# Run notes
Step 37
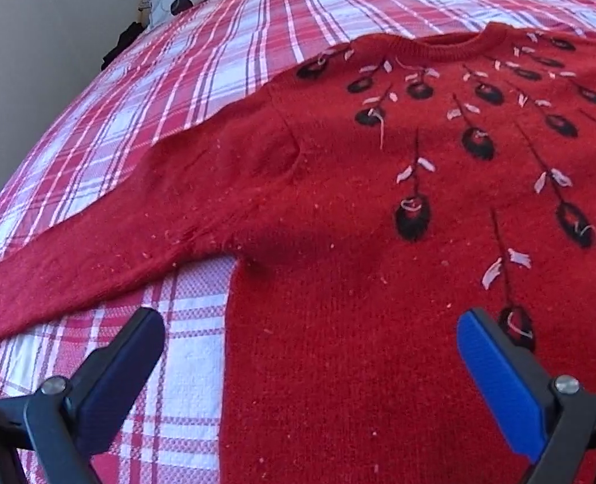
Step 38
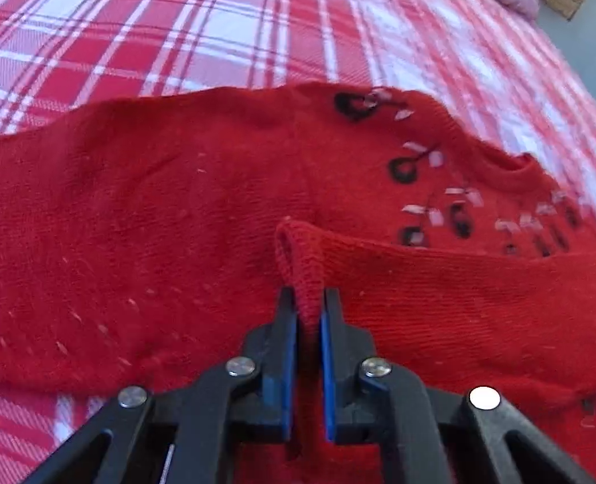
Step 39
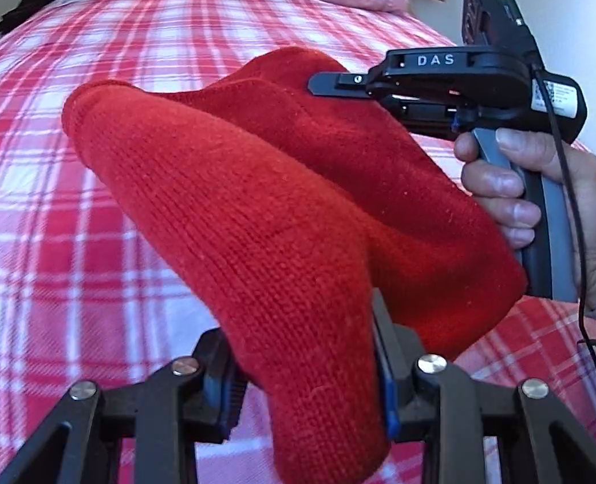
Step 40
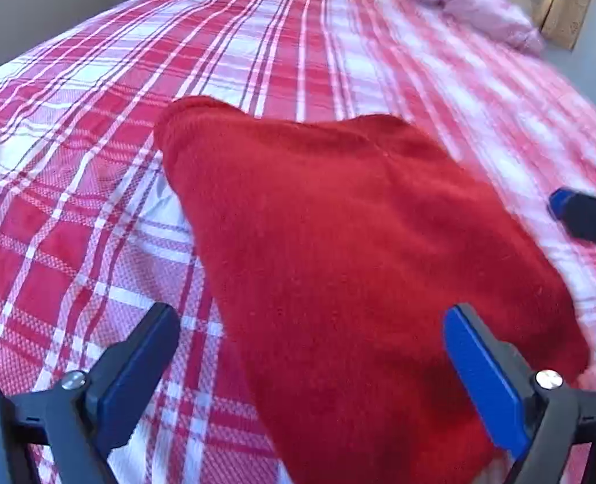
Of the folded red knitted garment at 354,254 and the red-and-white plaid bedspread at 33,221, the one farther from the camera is the red-and-white plaid bedspread.
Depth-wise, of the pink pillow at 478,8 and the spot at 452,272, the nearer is the spot at 452,272.
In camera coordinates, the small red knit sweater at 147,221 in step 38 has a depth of 15 cm.
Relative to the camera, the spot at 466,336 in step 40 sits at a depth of 9 cm.
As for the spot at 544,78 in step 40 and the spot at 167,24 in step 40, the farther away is the spot at 544,78 in step 40.
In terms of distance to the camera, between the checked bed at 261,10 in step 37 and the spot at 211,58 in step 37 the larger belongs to the checked bed at 261,10 in step 37.
